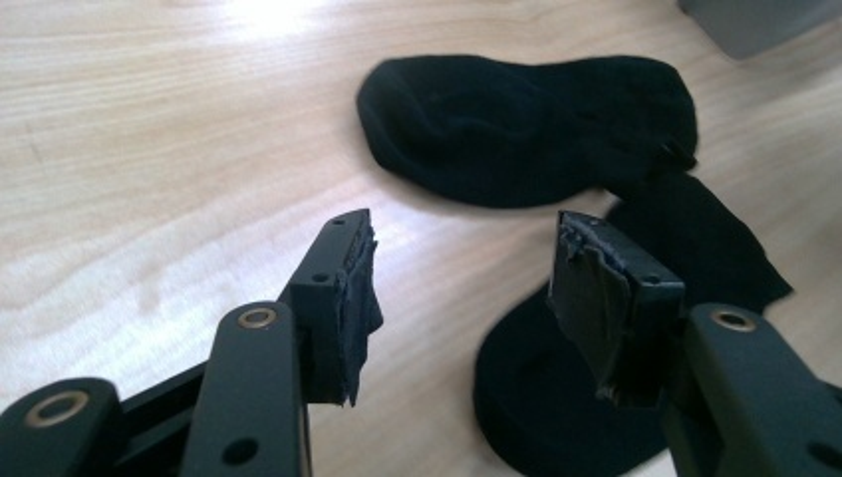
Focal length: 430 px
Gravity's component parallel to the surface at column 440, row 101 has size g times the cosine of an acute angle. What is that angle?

Approximately 86 deg

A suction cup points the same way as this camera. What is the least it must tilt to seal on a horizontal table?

Approximately 26 deg

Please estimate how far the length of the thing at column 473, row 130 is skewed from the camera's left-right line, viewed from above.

Approximately 15 deg

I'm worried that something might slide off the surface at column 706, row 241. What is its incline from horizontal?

Approximately 5 deg

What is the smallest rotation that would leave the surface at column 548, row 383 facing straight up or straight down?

Approximately 10 deg

